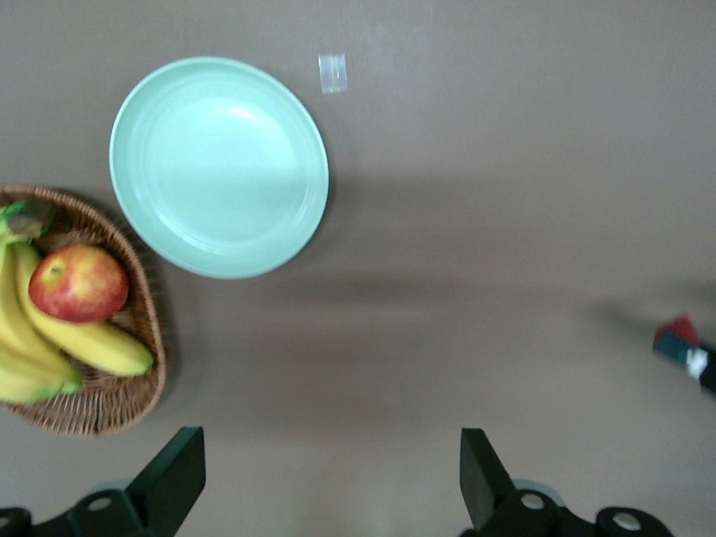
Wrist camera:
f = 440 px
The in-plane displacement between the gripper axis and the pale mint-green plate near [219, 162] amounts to 12.5 cm left and 14.5 cm up.
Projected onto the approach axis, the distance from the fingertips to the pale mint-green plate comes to 26.0 cm.
